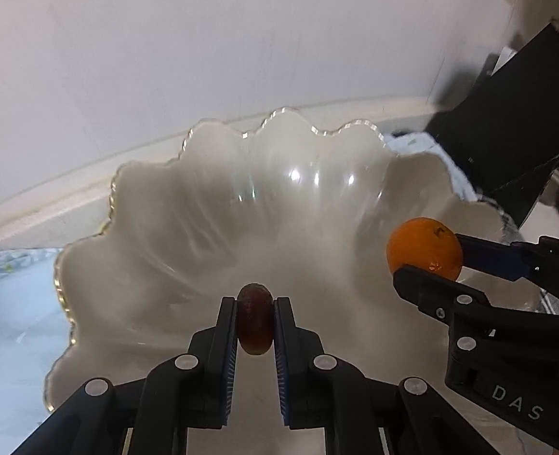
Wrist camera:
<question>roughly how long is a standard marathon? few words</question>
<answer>About 42.2 km</answer>
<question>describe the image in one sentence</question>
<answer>Black gripper parts reach over a pale scalloped bowl with a gold-trimmed rim, with a small dark reddish-brown oval item between two fingers and a round orange item by the black part on the right.</answer>
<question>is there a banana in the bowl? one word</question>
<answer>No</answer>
<question>From the camera, how far is the point at (x=95, y=199)?</question>
<answer>0.178 meters.</answer>
<question>For my depth test, please say which of the orange at (x=425, y=248) and the small dark red fruit at (x=255, y=325) is the farther object.</question>
<answer>The orange.</answer>
<question>From where the camera stands, is the white scalloped bowl at (x=172, y=212) or the point at (x=352, y=68) closer?</question>
<answer>The white scalloped bowl at (x=172, y=212).</answer>
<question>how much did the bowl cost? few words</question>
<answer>Can't tell from the photo</answer>
